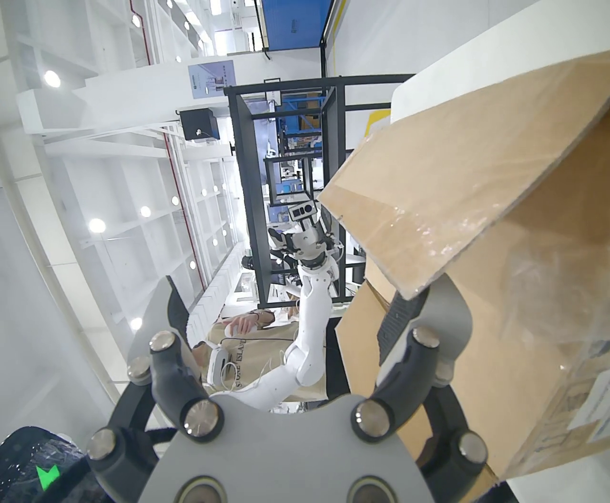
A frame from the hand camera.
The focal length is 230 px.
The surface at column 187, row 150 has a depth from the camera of 454cm.
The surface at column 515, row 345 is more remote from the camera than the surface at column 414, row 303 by 4cm.
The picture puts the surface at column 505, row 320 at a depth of 12cm.
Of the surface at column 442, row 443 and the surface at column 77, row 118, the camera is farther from the surface at column 77, row 118.
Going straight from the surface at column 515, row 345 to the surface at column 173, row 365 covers 17cm.
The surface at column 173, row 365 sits 7cm from the camera.
